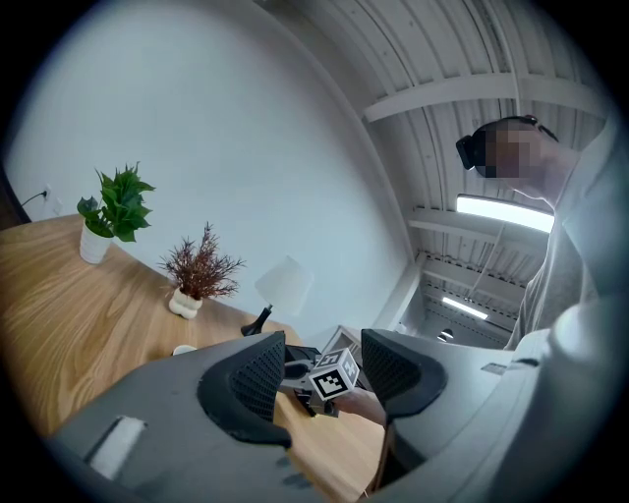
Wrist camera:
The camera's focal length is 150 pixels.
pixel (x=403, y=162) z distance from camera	165 cm.
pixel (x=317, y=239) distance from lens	128 cm.
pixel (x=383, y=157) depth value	144 cm.
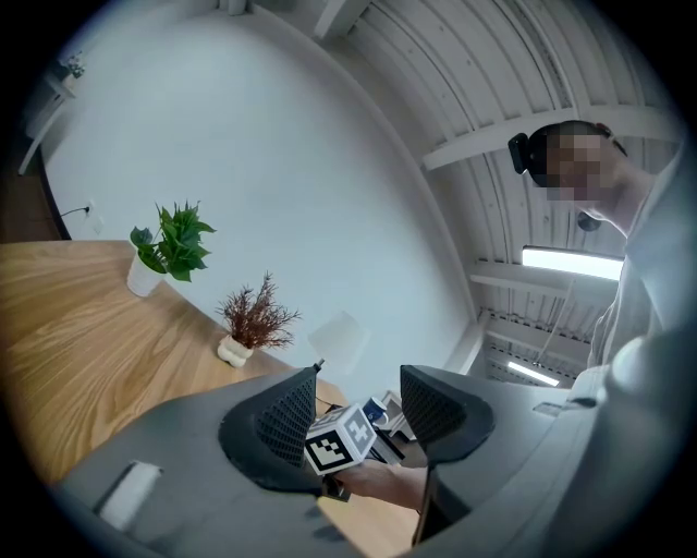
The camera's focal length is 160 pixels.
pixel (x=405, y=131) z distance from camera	121 cm.
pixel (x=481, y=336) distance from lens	215 cm.
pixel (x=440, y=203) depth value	152 cm.
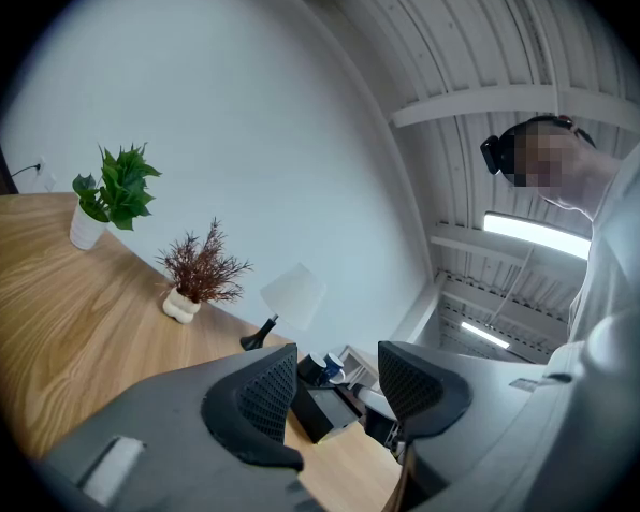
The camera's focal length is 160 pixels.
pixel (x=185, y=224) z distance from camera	74 cm.
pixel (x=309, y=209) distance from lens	111 cm.
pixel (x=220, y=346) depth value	42 cm.
